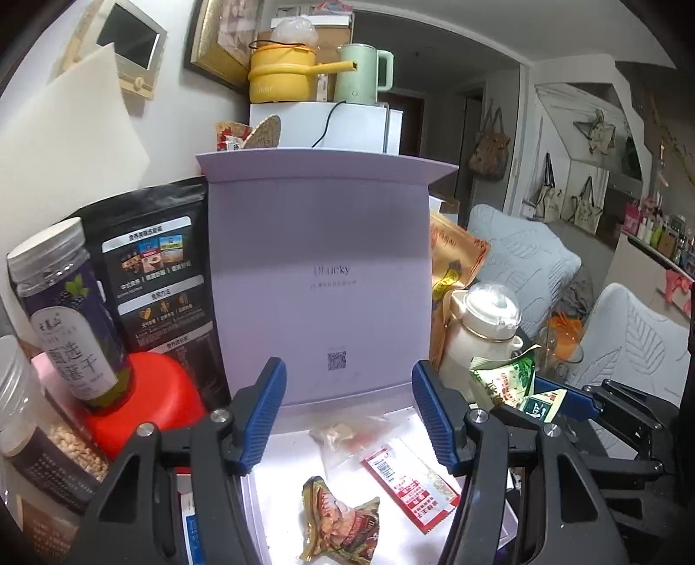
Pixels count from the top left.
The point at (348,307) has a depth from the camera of 25.6 cm.
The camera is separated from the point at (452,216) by 67.3 cm.
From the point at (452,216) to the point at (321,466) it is 66.8 cm.
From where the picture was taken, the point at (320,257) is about 24.1 cm away.
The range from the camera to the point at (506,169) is 158.2 cm.
